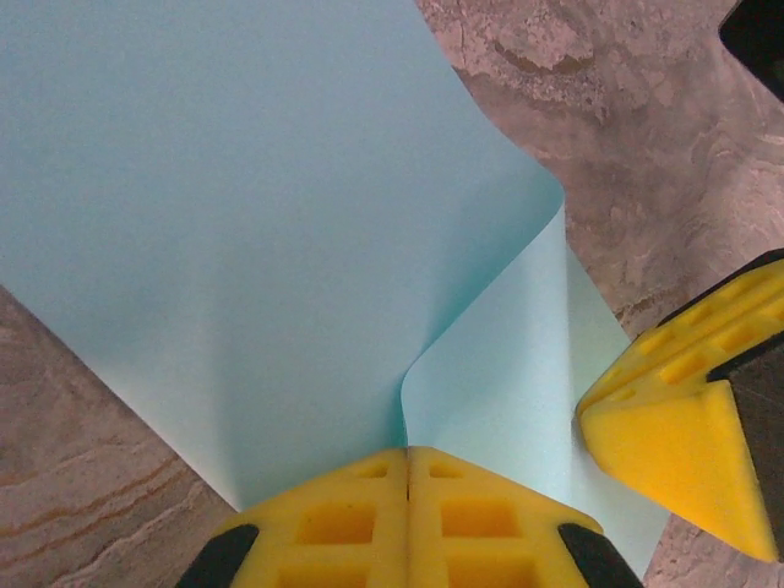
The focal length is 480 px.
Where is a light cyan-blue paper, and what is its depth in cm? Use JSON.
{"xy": [262, 196], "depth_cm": 8.8}
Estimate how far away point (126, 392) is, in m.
0.074
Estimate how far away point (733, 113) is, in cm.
18.3
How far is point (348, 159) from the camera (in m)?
0.098
